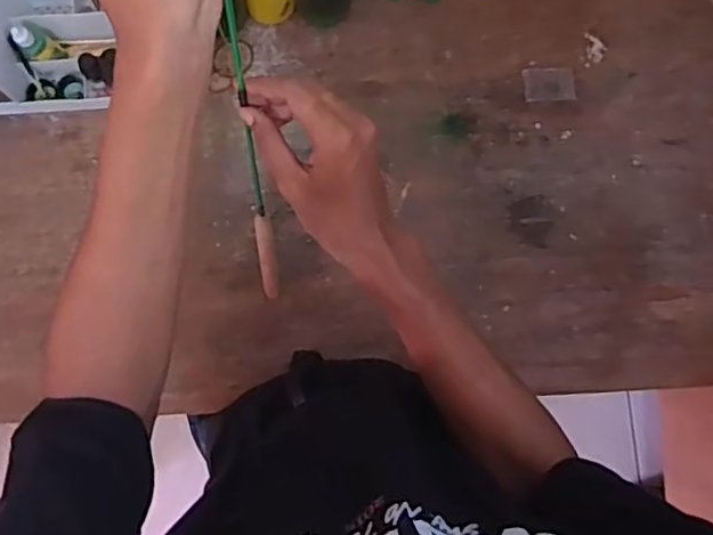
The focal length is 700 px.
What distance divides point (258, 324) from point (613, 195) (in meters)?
0.42

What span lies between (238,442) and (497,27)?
548 mm

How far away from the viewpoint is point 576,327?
78.4 cm

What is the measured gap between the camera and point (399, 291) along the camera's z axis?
1.553 ft

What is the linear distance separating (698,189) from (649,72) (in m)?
0.15

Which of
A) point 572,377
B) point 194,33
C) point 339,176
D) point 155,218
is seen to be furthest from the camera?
point 572,377

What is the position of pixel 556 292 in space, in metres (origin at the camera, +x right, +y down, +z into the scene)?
(0.221, 0.027, 0.789)

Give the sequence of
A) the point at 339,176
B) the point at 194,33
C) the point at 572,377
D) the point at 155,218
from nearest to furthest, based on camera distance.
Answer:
the point at 194,33, the point at 155,218, the point at 339,176, the point at 572,377

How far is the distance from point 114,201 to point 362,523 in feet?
0.67

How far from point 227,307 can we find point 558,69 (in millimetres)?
467

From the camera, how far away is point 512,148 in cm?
80.0

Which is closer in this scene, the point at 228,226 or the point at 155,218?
the point at 155,218

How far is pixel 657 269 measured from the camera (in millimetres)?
792

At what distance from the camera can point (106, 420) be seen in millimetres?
383

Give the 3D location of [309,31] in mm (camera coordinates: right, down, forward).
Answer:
(-55, -279, 804)

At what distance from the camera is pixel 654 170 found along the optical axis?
80.7cm

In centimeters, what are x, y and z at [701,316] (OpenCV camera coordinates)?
(37.7, 5.2, 78.7)

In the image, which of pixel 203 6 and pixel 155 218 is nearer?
pixel 203 6

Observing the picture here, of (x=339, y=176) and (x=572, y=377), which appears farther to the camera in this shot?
(x=572, y=377)

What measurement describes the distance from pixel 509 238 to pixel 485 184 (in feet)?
0.22

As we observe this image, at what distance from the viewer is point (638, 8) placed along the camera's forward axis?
83.3 centimetres

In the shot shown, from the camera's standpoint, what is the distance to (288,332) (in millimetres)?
763

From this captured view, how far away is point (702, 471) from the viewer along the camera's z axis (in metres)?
1.17
